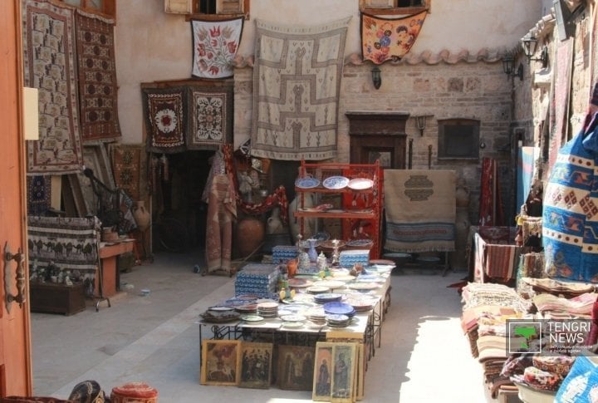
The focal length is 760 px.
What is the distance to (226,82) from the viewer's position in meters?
14.6

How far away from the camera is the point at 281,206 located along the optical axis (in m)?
14.1

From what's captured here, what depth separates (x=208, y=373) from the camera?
7480mm

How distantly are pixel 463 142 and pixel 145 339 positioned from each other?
7.33 meters

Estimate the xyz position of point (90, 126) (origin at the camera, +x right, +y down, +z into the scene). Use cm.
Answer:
(-382, -137, 1384)

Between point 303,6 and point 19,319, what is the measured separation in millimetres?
10778

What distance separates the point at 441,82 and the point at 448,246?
9.93 ft

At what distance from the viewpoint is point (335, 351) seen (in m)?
7.17

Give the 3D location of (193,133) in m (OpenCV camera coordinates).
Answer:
(-2.06, -1.32, 14.70)

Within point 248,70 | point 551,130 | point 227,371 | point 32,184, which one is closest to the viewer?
point 227,371

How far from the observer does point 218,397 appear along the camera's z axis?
279 inches

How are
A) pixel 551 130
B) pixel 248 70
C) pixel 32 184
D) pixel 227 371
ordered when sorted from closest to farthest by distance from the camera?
pixel 227 371 → pixel 551 130 → pixel 32 184 → pixel 248 70

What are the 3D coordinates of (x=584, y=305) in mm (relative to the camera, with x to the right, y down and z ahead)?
(2829, 1030, 7508)

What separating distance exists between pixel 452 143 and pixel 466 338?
5667 millimetres

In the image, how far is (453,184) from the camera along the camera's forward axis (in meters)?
13.3

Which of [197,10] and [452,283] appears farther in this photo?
[197,10]

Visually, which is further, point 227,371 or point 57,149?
point 57,149

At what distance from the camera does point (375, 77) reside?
13.9 m

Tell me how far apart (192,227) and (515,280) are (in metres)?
9.75

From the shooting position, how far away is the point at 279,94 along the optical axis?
1426cm

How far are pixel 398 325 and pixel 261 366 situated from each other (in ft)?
9.60

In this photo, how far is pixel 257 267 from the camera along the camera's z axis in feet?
30.0

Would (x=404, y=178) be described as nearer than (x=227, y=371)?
No
